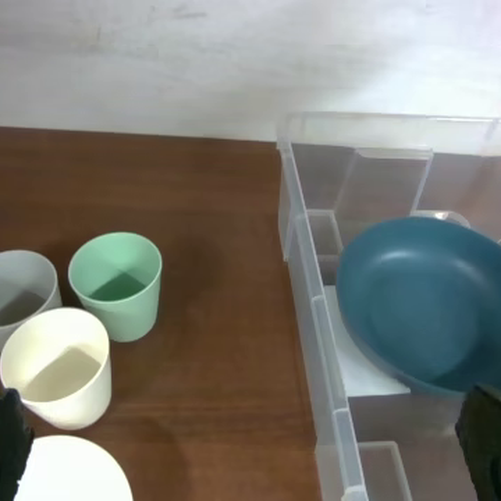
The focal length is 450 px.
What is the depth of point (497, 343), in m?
0.44
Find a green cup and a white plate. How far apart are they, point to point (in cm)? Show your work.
Green cup: pixel (116, 262), depth ~ 42.2 cm
White plate: pixel (73, 472), depth ~ 32.7 cm
Difference in the image plane ~ 15.1 cm
Depth difference = 42.2 - 32.7 = 9.5 cm
Total distance = sqrt(difference in the image plane**2 + depth difference**2) = sqrt(15.1**2 + 9.5**2) = 17.8 cm
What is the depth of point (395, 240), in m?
0.49
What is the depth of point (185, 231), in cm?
52.8
